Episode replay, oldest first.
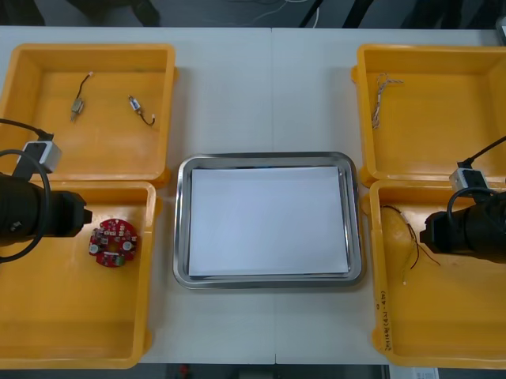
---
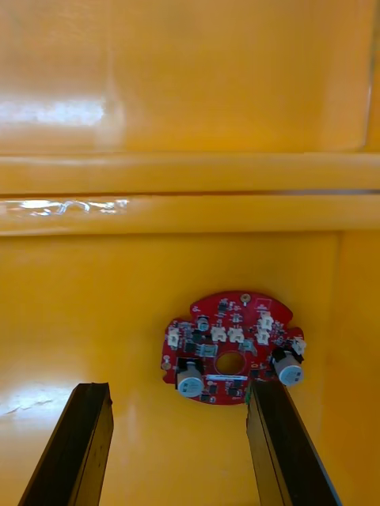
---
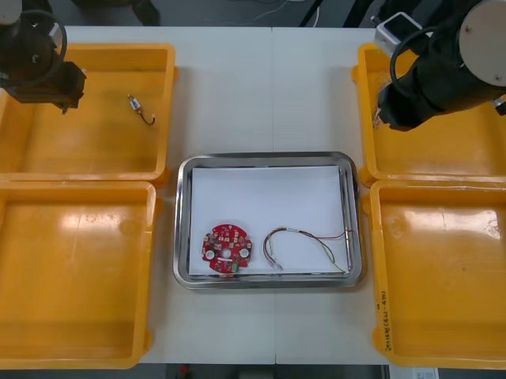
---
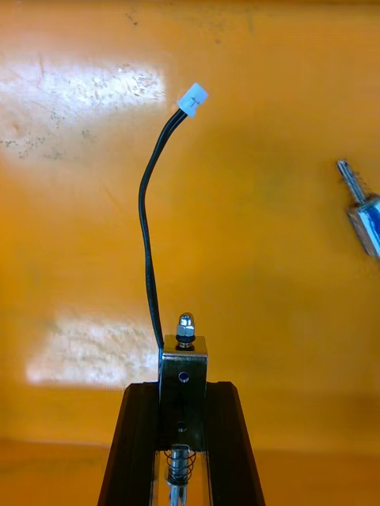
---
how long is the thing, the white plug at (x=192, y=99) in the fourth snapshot ~1.3 centimetres
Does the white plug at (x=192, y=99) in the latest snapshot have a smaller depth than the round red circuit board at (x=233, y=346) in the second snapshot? Yes
